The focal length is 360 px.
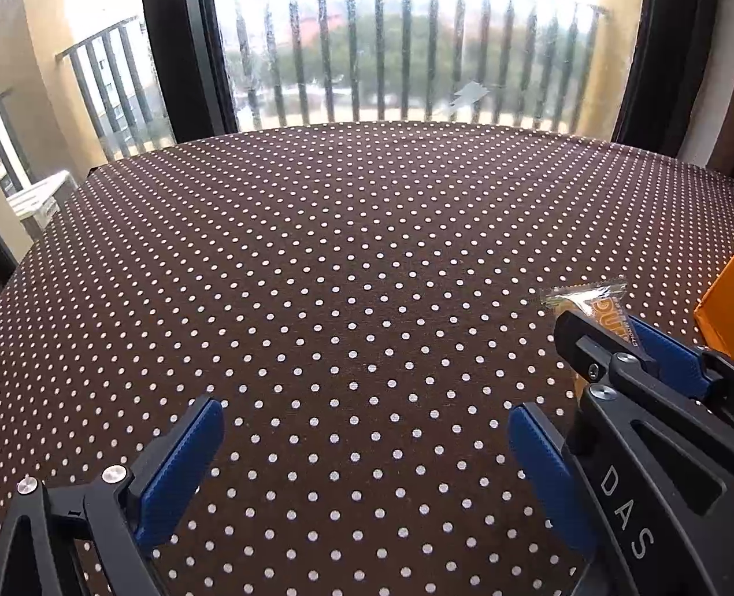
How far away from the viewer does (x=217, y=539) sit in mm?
106

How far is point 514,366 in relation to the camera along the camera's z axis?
155 mm

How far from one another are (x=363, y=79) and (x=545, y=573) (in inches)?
22.64

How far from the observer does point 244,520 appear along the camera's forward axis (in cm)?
11.2

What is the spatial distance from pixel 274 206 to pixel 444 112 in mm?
406

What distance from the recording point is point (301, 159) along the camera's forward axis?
285mm

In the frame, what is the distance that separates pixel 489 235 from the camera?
214mm

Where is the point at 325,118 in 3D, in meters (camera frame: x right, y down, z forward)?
(-0.065, -0.284, 0.511)

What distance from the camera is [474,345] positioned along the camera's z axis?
163mm

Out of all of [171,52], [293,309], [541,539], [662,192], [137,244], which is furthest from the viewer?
[171,52]

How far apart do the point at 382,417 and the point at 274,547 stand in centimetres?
7.0

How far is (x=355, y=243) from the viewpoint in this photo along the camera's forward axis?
21.1cm

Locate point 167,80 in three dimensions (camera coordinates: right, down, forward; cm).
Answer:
(-26.2, -28.7, 34.9)

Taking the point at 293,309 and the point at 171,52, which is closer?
the point at 293,309

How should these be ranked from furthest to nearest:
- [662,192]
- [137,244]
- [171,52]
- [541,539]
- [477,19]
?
[477,19] → [171,52] → [662,192] → [137,244] → [541,539]

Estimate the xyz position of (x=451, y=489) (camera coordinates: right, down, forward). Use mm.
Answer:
(32, 74, 121)

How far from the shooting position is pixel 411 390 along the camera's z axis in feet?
0.490

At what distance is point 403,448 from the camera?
13.3cm

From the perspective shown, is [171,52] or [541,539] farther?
[171,52]

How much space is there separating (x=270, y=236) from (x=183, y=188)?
12.1 cm

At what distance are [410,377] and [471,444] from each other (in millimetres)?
41

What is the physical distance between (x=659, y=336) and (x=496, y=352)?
3.10 inches

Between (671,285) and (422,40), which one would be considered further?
(422,40)
